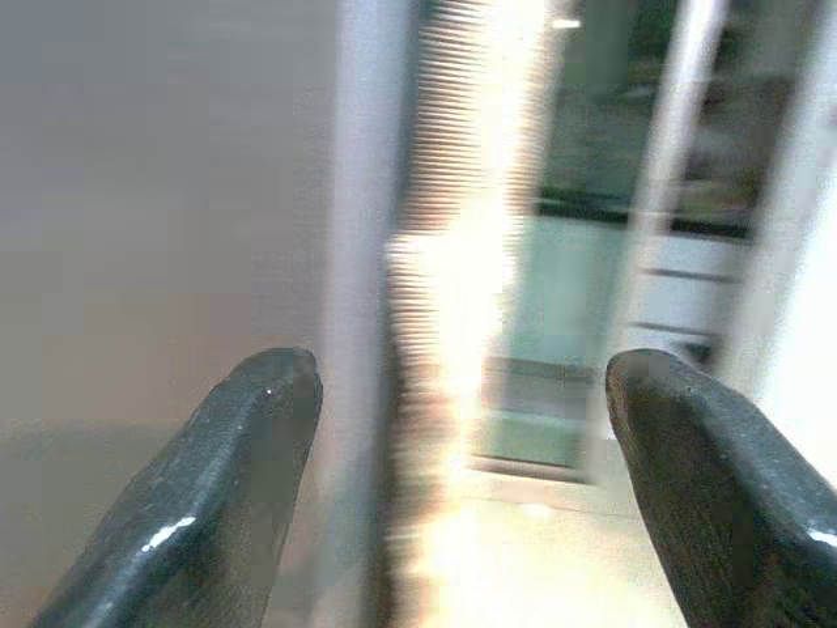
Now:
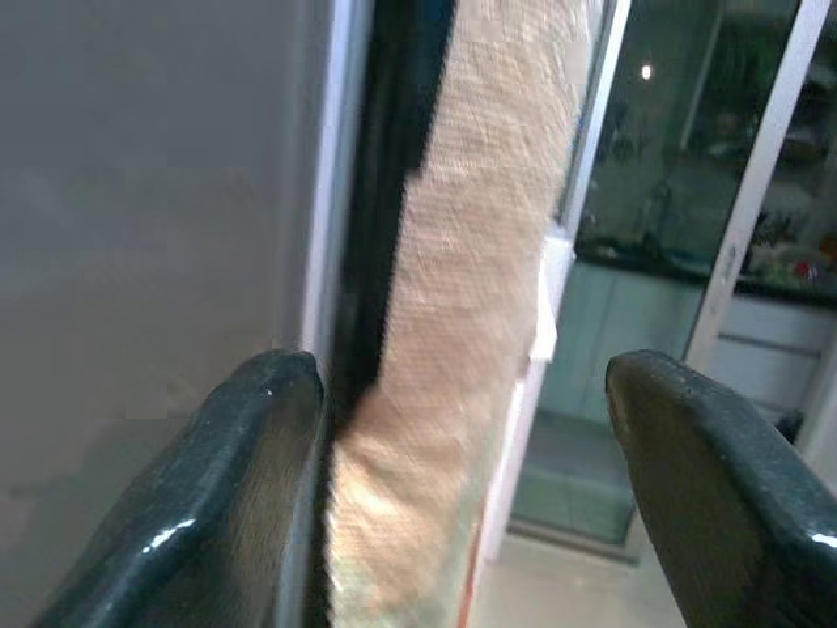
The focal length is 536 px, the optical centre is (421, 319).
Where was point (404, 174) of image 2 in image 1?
moved
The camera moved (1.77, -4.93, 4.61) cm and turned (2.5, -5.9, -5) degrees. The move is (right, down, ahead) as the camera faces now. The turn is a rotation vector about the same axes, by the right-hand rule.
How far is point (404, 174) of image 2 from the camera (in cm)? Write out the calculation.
Match in image 1: it moved, so can't triangulate
Estimated depth ≈ 9.6 cm
